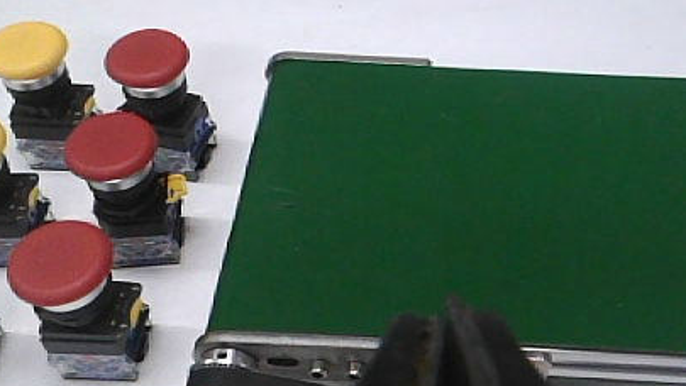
If the photo were rotated a quarter turn counterclockwise, would the yellow button near (22,49) end up nearer the top or bottom?
bottom

If each object's y is its pixel distance from the top edge of the image, which is farther from zero, the yellow button near (22,49) or the red-capped button near (60,264)?
the red-capped button

One statement says the yellow button near (22,49) is right of the image centre; another says it is left. Which should be rejected, the first or the second?
the first

If the items were listed from top to bottom as they appear in the image, would the red-capped button near (60,264) come before the yellow button near (22,49)?
no

